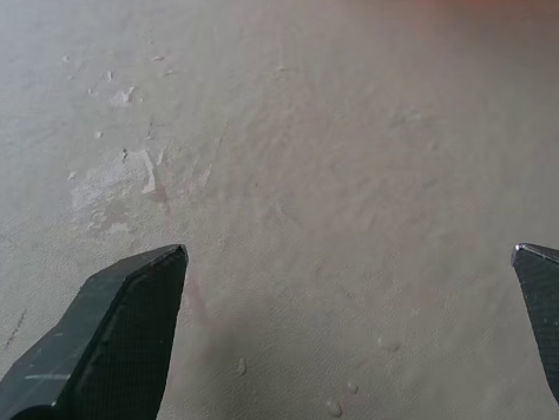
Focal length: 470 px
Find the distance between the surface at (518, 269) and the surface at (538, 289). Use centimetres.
0.9 centimetres
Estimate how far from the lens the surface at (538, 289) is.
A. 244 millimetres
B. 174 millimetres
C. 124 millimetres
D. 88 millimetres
D. 88 millimetres
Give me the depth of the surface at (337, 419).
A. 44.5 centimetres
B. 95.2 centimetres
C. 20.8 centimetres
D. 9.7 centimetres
D. 9.7 centimetres
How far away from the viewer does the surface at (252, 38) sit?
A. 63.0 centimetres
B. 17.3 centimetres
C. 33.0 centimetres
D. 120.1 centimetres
B. 17.3 centimetres
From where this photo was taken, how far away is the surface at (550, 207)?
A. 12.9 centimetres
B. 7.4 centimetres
A. 12.9 centimetres
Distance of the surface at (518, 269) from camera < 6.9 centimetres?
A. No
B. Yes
A. No
